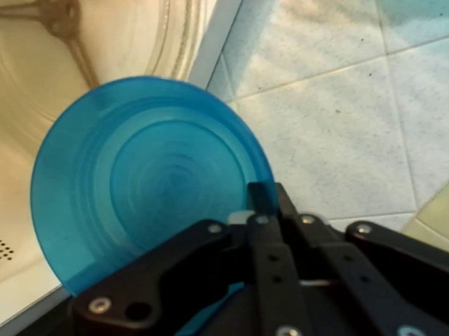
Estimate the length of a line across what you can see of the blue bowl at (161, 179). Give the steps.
Physical span ≈ 11.1 cm
Edge pixels: (32, 217), (239, 117)
Apparent span = √((239 - 32)² + (217 - 117)²) = 230 px
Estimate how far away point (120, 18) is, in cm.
25.3
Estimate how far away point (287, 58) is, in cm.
24.9
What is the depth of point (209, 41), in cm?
22.9
